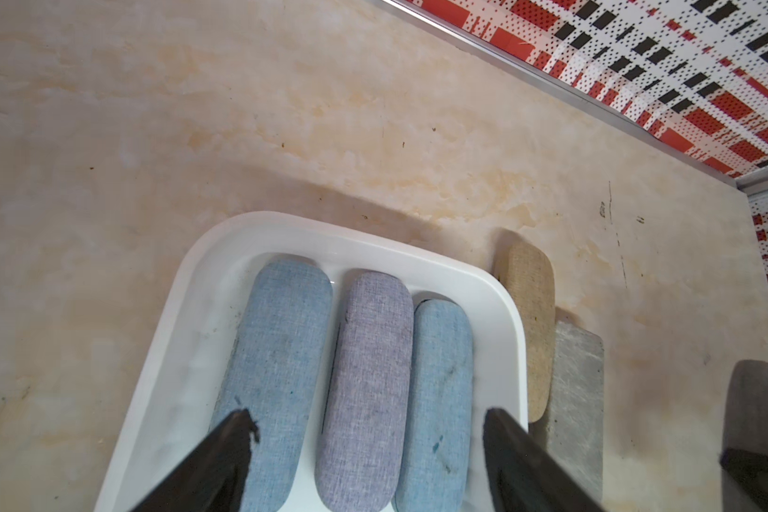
(1) How far ahead of the fingertips is the light blue fabric case located at (281, 338), measured along the gripper's pointing direction? (in centimeters)
Solution: 10.5
(2) How far ahead of the fingertips is the grey fabric case located at (362, 439), measured along the gripper's pointing direction? (in centimeters)
Solution: 7.7
(3) Follow the gripper's pointing line: does it get within 3.9 cm of the light blue fabric case located at (281, 338)?
Solution: No.
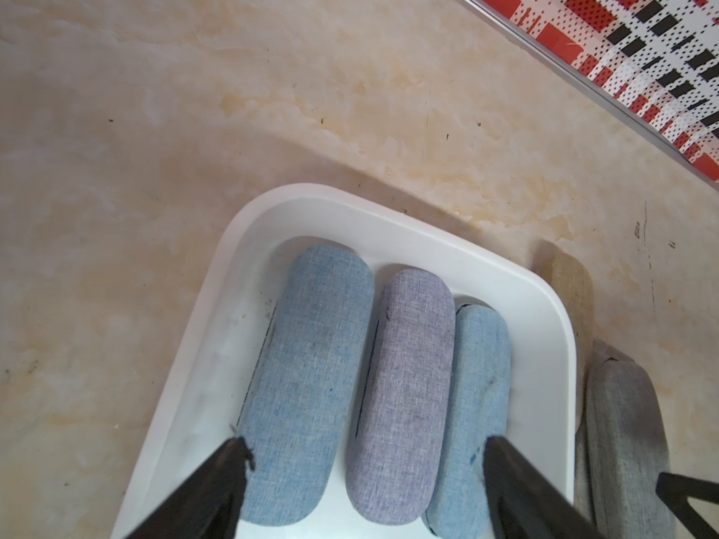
(4) How far ahead of the fingertips is the light blue fabric case located at (294, 412), measured along the gripper's pointing direction? (in centimeters)
Solution: 6.6
(5) Follow the gripper's pointing line: does it get within 3.3 cm of the light blue fabric case located at (294, 412)?
Solution: No.
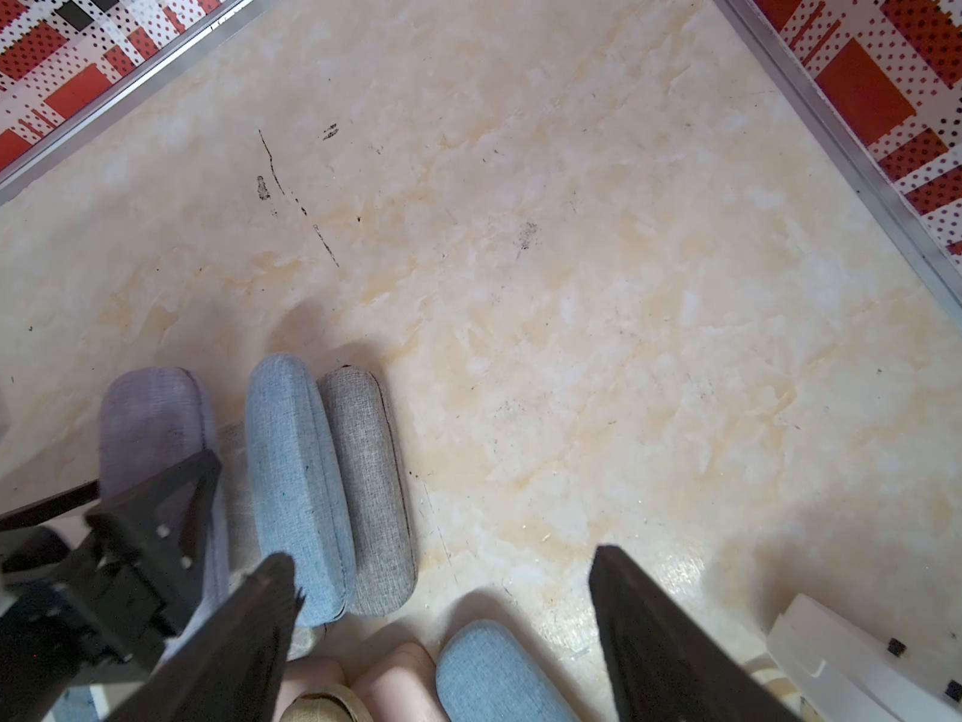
(6) How far ahead of the fingertips is the grey rounded fabric case located at (350, 389), measured along the gripper's pointing direction? (in centimeters)
Solution: 18.9
